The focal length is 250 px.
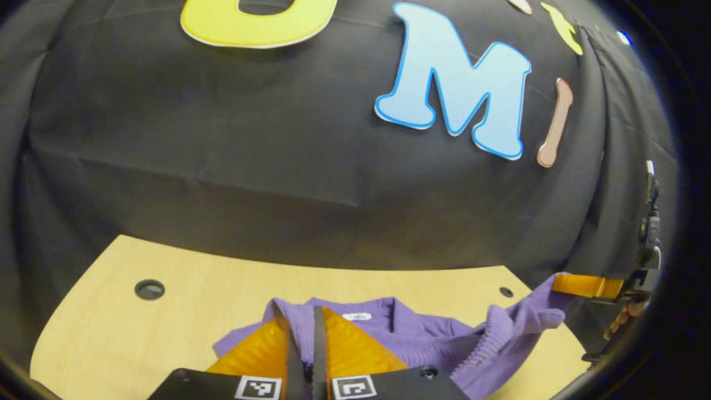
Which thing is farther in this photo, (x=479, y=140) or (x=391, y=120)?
(x=479, y=140)

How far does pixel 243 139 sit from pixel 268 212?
17.5 cm

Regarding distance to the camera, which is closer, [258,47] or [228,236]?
[258,47]

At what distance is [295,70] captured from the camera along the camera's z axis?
0.392 metres

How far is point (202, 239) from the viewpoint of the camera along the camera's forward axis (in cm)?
47.3

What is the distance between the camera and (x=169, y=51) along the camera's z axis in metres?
0.303

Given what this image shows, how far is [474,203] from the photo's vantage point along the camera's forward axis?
2.045 ft

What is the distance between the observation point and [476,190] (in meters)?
0.603

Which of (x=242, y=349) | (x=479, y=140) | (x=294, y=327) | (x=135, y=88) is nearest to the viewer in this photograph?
(x=242, y=349)

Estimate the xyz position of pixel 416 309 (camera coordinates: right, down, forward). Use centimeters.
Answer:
(15.6, 29.0, 52.8)

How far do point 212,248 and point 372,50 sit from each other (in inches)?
23.22

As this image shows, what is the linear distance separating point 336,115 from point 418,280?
1.704ft

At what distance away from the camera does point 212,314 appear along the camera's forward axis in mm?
342

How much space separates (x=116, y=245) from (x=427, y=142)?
753 millimetres

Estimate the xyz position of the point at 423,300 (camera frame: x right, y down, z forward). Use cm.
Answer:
(17.9, 28.0, 56.6)

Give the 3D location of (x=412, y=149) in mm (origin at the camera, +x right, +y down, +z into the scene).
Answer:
(121, -117, 504)

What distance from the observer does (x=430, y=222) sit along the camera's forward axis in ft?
1.996

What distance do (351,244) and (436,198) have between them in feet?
0.773

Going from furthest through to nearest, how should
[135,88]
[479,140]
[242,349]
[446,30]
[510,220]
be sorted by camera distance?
1. [510,220]
2. [479,140]
3. [446,30]
4. [135,88]
5. [242,349]

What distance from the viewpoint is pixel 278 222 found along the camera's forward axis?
0.503 meters

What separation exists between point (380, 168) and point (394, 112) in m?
0.132

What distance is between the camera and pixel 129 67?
0.283 m

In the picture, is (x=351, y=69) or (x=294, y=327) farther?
(x=351, y=69)
